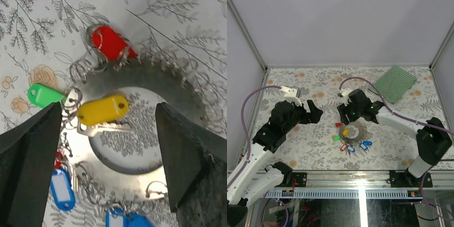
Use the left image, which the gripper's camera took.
Give the horizontal offset in the image from the fingertips to the yellow tag seen at 103,110. I need it in centimeters. Just about 0.6 cm left.
If the gripper moves 7 cm in the direction it points, is it still short of the yellow tag seen at 103,110, or not? Return a boolean. False
